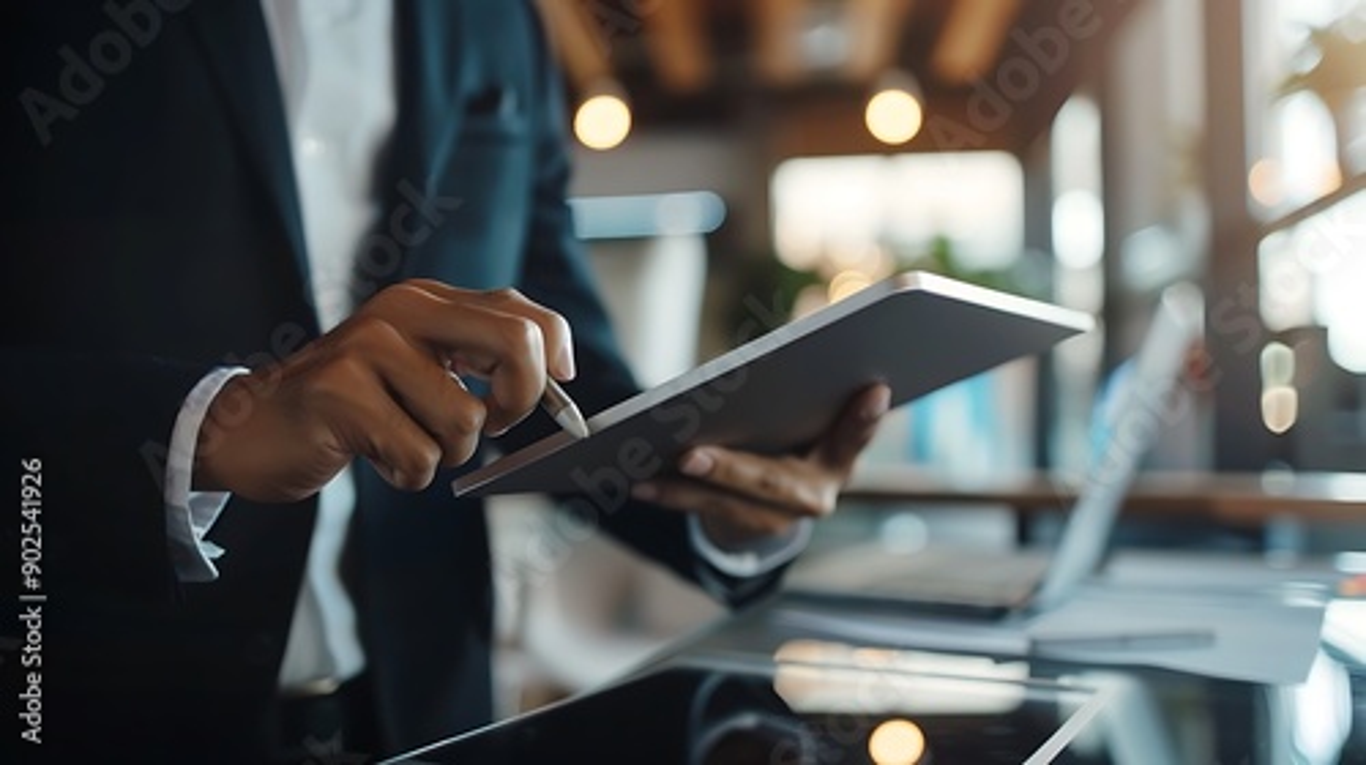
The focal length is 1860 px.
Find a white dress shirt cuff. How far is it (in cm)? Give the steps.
Location: (178, 482)
Edge pixels: (187, 580), (206, 375)
Size in pixels = √((206 - 187)² + (580 - 375)²) = 206 px
Physical size ≈ 8.0 cm
Distance = focal length · physical size / size in pixels = 1860 · 8.0 / 206 = 72.2 cm
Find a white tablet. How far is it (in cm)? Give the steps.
Location: (788, 383)
Edge pixels: (460, 493), (1077, 312)
Size in pixels = √((1077 - 460)² + (493 - 312)²) = 643 px
Physical size ≈ 27.8 cm
Distance = focal length · physical size / size in pixels = 1860 · 27.8 / 643 = 80.4 cm
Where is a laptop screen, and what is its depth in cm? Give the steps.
Location: (1126, 441)
Edge pixels: (1047, 607), (1192, 285)
Size in pixels = √((1192 - 1047)² + (607 - 285)²) = 353 px
Physical size ≈ 21.4 cm
Distance = focal length · physical size / size in pixels = 1860 · 21.4 / 353 = 112.8 cm
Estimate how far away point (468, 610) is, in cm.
100.7
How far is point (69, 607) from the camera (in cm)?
73.5
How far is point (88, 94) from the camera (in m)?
0.784
